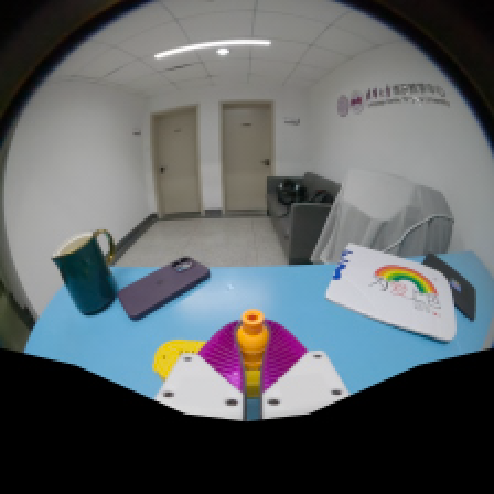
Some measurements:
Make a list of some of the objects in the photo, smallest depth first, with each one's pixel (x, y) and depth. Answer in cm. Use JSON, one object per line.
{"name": "yellow plastic object", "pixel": [252, 334], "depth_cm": 12.1}
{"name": "yellow plastic object", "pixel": [252, 378], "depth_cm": 14.4}
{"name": "yellow plastic object", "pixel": [168, 353], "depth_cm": 16.3}
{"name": "purple smartphone", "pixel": [159, 287], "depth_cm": 28.9}
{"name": "white plastic cover", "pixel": [384, 212], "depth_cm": 60.0}
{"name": "gray sofa", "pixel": [298, 232], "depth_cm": 163.0}
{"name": "black bag", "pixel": [320, 195], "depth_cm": 205.9}
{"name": "black bag", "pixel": [290, 192], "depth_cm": 254.9}
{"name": "beige door", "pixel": [175, 133], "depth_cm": 293.6}
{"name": "beige door", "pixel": [245, 126], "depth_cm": 296.0}

